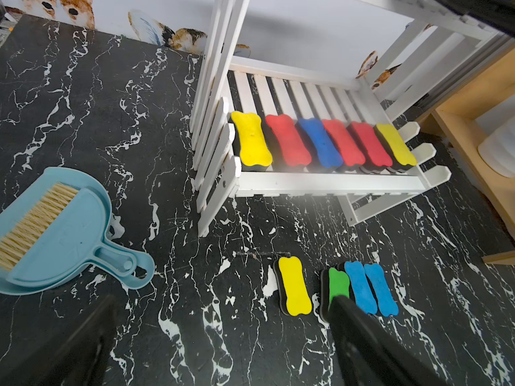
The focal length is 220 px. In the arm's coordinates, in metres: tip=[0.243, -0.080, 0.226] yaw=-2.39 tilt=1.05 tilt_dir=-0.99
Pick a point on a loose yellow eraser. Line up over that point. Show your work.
Loose yellow eraser: at (293, 284)
Where the gripper would land: (173, 322)
Offset right in the picture: about 0.158 m
Offset up in the picture: about 0.044 m
Picture right, in the arm's axes = (cos(yaw), sin(yaw)) = (cos(-2.39), sin(-2.39)) = (-0.731, -0.683)
Picture up, in the arm's axes = (-sin(yaw), cos(yaw)) = (0.683, -0.731)
Move = offset right * picture right + offset up * picture up = 0.158 * (-0.731, -0.683) + 0.044 * (0.683, -0.731) = (-0.085, -0.140) m
Target = tip + move = (0.243, -0.080) + (-0.085, -0.140) = (0.158, -0.220) m
Distance to move = sqrt((-0.085)^2 + (-0.140)^2) = 0.164 m
Lined up before the move (within 0.02 m)? 0.164 >= 0.02, so no
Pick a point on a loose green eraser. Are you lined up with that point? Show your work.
Loose green eraser: at (338, 284)
Where the gripper would land: (173, 322)
Offset right in the picture: about 0.234 m
Offset up in the picture: about 0.045 m
Picture right, in the arm's axes = (cos(yaw), sin(yaw)) = (cos(-2.39), sin(-2.39)) = (-0.731, -0.683)
Picture up, in the arm's axes = (-sin(yaw), cos(yaw)) = (0.683, -0.731)
Move = offset right * picture right + offset up * picture up = 0.234 * (-0.731, -0.683) + 0.045 * (0.683, -0.731) = (-0.140, -0.193) m
Target = tip + move = (0.243, -0.080) + (-0.140, -0.193) = (0.103, -0.273) m
Distance to move = sqrt((-0.140)^2 + (-0.193)^2) = 0.238 m
Lined up (within 0.02 m)? 0.238 >= 0.02, so no
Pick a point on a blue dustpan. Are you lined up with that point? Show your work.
Blue dustpan: at (48, 235)
Where the gripper would land: (173, 322)
Offset right in the picture: about -0.158 m
Offset up in the picture: about 0.083 m
Picture right, in the arm's axes = (cos(yaw), sin(yaw)) = (cos(-2.39), sin(-2.39)) = (-0.731, -0.683)
Picture up, in the arm's axes = (-sin(yaw), cos(yaw)) = (0.683, -0.731)
Move = offset right * picture right + offset up * picture up = -0.158 * (-0.731, -0.683) + 0.083 * (0.683, -0.731) = (0.172, 0.047) m
Target = tip + move = (0.243, -0.080) + (0.172, 0.047) = (0.415, -0.033) m
Distance to move = sqrt(0.172^2 + 0.047^2) = 0.178 m
Lined up (within 0.02 m)? 0.178 >= 0.02, so no
